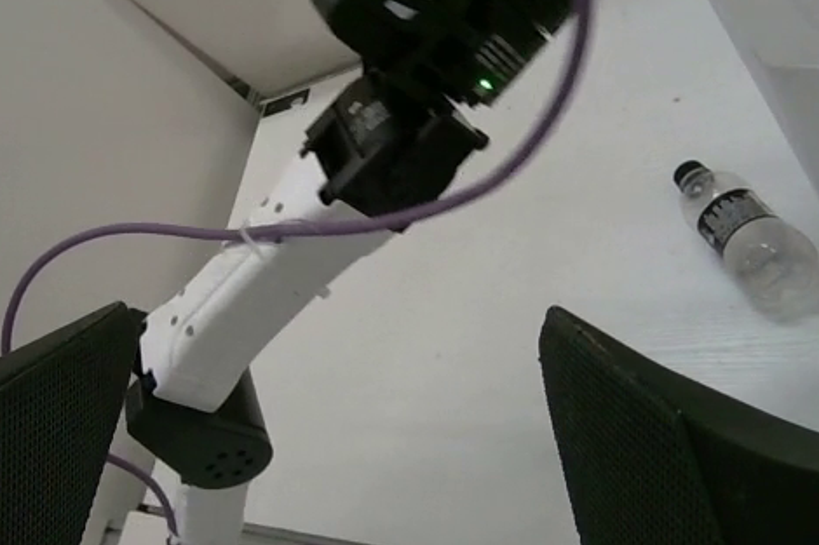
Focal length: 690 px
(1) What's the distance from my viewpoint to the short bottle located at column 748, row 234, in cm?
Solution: About 55.2 centimetres from the camera.
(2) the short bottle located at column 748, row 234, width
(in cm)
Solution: roughly 5.6 centimetres
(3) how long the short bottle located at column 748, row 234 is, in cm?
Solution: Somewhere around 17.0 centimetres.
